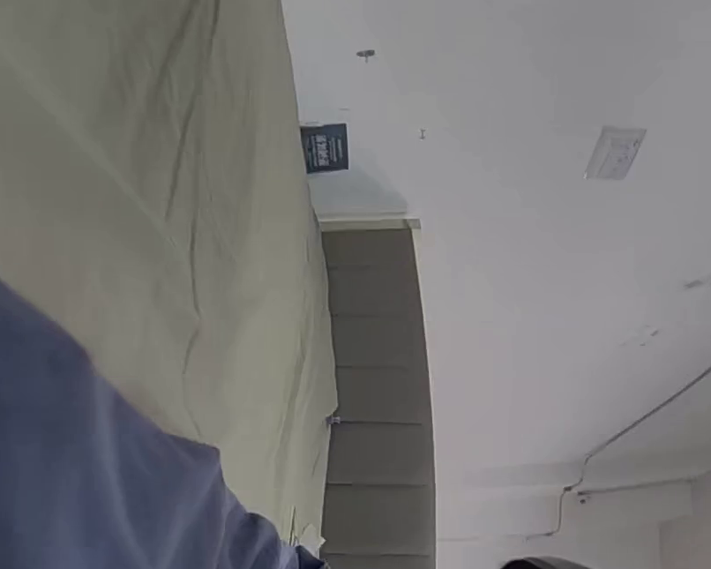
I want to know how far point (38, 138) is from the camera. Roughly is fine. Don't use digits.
five inches
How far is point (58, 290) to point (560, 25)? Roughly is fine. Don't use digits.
fifty-two inches
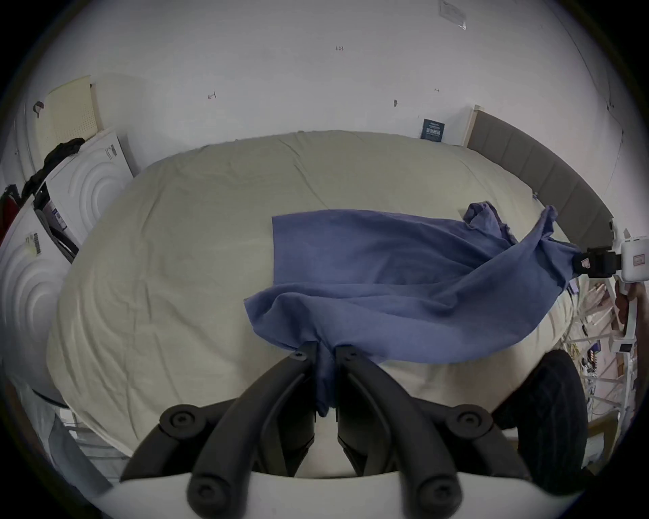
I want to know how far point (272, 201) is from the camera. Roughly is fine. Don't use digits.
fifteen inches
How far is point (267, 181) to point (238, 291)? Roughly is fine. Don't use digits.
twelve inches
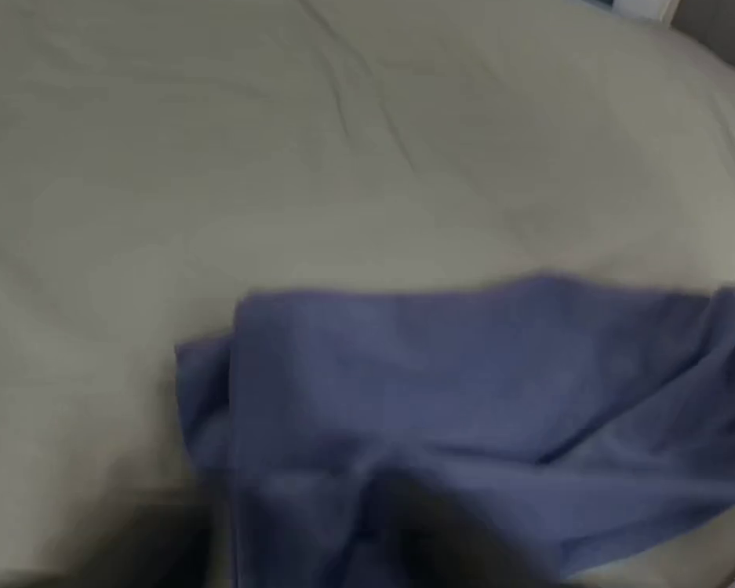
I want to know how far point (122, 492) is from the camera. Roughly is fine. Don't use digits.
five inches
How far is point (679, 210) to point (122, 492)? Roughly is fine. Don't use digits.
seventeen inches
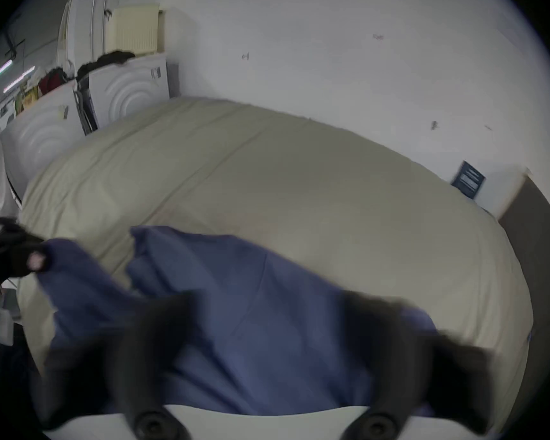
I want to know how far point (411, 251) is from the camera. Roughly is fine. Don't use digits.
eleven inches
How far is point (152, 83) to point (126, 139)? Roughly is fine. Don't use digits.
twenty-nine inches
